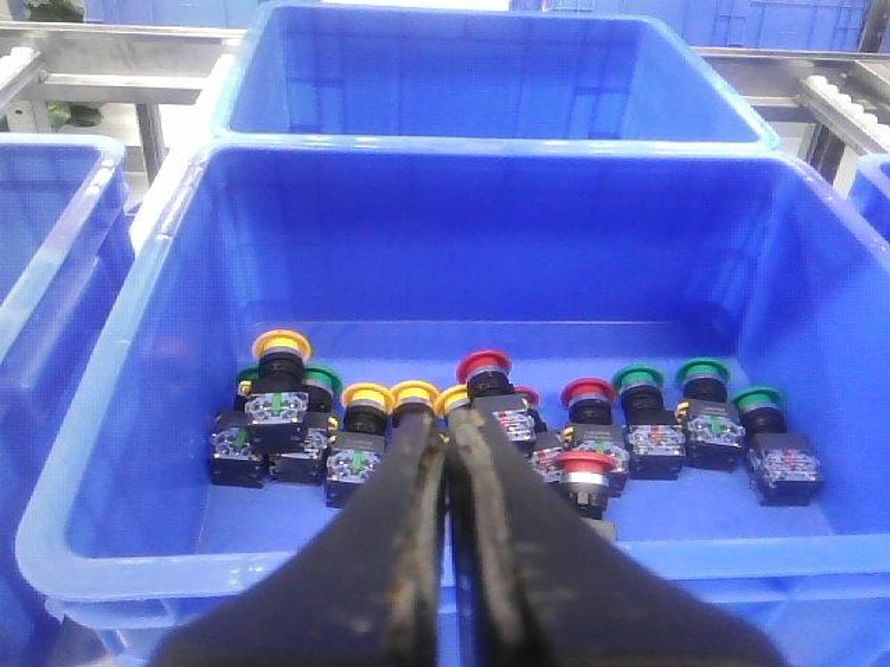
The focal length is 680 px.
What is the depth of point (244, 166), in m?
0.468
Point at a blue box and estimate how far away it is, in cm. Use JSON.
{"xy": [376, 75], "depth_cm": 76.4}
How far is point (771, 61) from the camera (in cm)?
114.2
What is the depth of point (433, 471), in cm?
10.6
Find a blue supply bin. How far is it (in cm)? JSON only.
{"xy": [66, 260], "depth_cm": 36.7}
